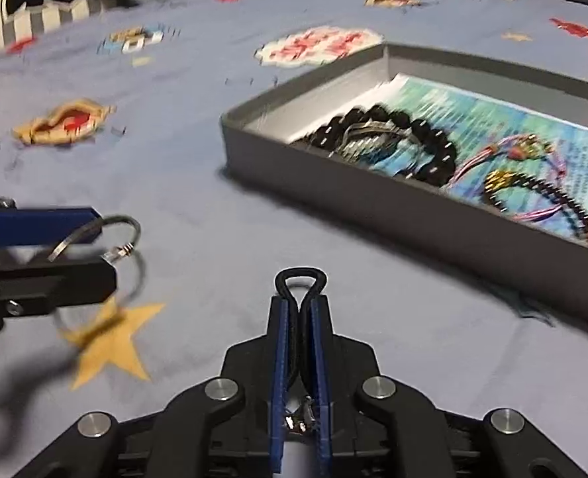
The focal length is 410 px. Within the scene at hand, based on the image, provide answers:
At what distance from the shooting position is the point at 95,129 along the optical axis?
0.31 meters

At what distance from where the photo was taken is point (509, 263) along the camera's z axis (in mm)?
139

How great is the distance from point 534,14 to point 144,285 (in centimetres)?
76.5

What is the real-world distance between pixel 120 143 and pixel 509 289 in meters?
0.27

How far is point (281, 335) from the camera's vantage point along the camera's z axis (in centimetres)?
10.1

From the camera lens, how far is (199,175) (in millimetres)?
238

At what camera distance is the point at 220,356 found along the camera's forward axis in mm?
140

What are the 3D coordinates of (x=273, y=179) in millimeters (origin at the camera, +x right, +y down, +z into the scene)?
(-11, -31, 211)

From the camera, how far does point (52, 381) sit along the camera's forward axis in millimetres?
139

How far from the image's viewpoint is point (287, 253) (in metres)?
0.18

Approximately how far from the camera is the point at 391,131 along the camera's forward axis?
239mm

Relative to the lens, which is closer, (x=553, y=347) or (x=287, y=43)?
(x=553, y=347)

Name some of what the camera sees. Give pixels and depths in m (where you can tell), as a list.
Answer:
- tray (499, 241): 0.137 m
- bangle (133, 235)
- thin black cord (300, 276)

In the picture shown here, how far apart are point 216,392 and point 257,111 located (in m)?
0.20

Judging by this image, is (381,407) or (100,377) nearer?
(381,407)

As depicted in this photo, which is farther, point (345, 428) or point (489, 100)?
point (489, 100)

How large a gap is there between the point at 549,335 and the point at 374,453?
0.10 meters

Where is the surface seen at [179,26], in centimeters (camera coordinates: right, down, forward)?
(-17.0, -31.1, 52.7)
